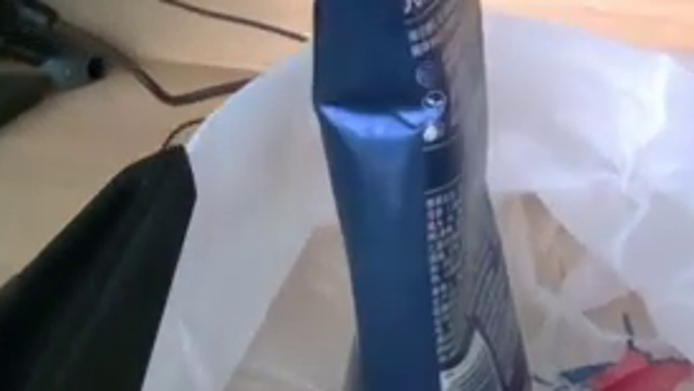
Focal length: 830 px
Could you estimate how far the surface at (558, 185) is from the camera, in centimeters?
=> about 32.6 cm
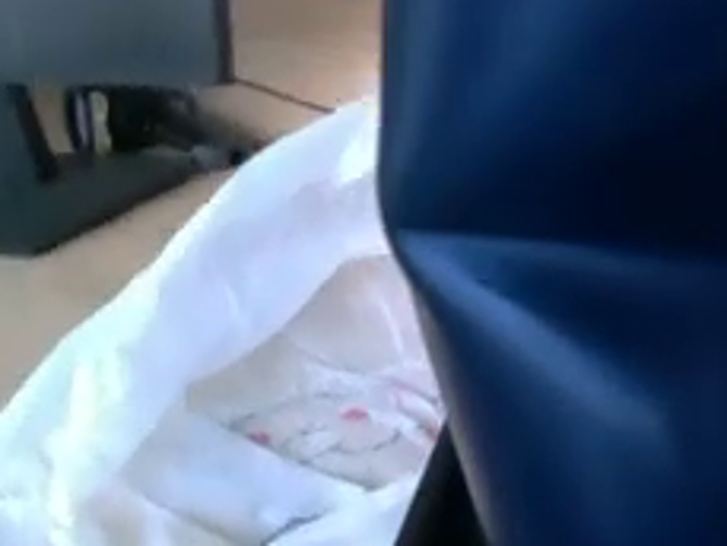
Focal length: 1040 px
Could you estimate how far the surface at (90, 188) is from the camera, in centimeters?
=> about 87.5 cm
